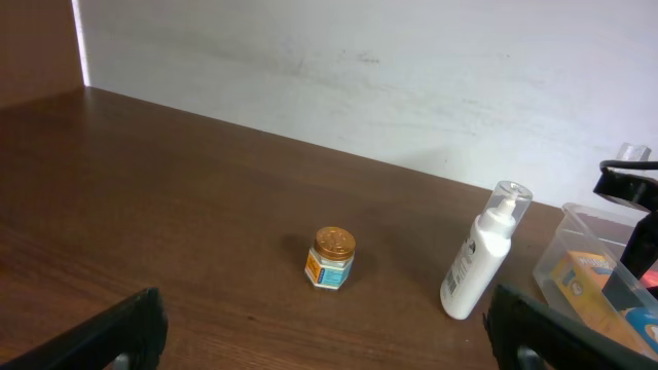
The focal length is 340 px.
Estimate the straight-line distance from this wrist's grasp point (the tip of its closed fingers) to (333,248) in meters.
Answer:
0.21

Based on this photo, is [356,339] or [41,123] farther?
[41,123]

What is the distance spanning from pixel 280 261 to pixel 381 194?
22.3 cm

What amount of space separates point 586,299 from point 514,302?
1.018 feet

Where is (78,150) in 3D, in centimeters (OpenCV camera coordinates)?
(-34.6, -4.9, 45.4)

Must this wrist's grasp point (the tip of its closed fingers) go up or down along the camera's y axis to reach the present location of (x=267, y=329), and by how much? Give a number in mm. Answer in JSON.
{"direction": "down", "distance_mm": 85}

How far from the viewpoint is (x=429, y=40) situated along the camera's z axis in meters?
0.52

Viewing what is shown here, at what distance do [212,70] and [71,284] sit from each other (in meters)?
0.44

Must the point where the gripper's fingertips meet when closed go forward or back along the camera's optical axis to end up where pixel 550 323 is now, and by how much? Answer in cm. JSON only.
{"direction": "back", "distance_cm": 2.5}

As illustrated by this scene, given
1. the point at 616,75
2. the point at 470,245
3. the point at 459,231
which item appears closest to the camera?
the point at 470,245

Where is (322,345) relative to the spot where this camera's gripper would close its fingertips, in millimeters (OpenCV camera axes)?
(-6, 97, 176)

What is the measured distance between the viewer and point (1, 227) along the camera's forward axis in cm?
31.1

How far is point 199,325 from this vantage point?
26.5 centimetres

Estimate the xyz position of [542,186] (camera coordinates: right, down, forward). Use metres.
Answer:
(0.386, 0.001, 0.604)

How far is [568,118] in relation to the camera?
544 millimetres

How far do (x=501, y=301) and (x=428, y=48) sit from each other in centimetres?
51.9

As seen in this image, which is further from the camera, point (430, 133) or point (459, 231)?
point (430, 133)

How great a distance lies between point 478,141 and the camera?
58.5cm

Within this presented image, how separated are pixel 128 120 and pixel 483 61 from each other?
1.953 ft

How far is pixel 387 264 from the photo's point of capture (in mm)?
376

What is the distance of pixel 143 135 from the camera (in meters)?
0.53

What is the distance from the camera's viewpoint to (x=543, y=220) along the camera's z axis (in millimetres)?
550

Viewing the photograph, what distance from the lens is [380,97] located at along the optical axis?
22.69 inches

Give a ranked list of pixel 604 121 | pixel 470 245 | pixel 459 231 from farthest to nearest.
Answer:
pixel 604 121 → pixel 459 231 → pixel 470 245

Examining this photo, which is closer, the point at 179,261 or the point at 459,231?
the point at 179,261

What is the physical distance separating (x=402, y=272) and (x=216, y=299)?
19.6cm

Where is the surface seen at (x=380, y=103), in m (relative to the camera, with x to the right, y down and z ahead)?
(0.087, -0.144, 0.581)
